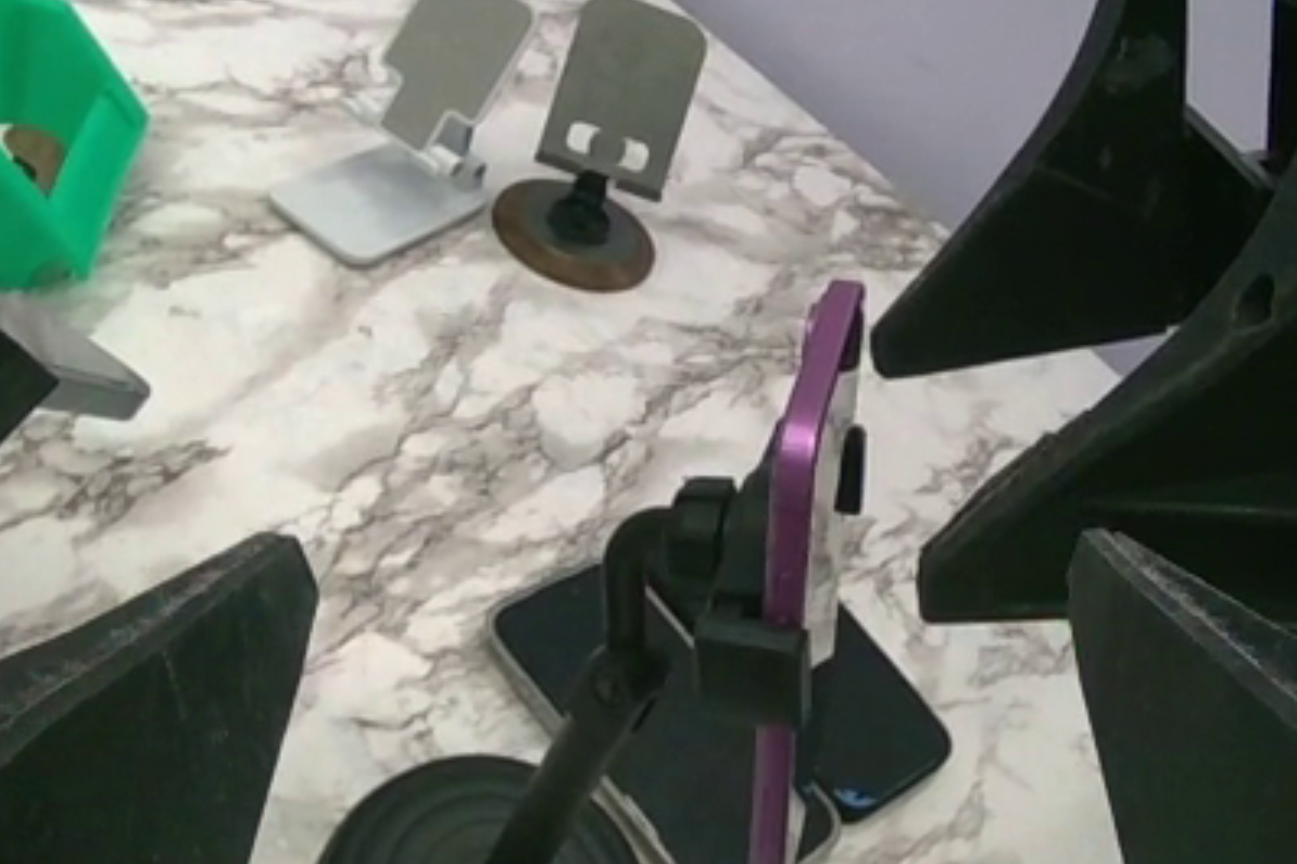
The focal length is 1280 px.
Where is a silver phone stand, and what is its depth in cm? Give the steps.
Pixel: (392, 197)
Opposite edges: (336, 257), (521, 0)
Apparent size = sqrt((521 - 336)^2 + (257 - 0)^2) = 317 px
Actual size ≈ 15.5 cm
Distance from the camera = focal length * actual size / apparent size = 1280 * 15.5 / 317 = 62.6 cm
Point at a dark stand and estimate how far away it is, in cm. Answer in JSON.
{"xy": [565, 229], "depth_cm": 70.9}
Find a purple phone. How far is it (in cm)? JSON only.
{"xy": [813, 435], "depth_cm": 23.5}
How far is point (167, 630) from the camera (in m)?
0.11
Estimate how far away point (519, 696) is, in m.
0.48
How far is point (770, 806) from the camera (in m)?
0.28
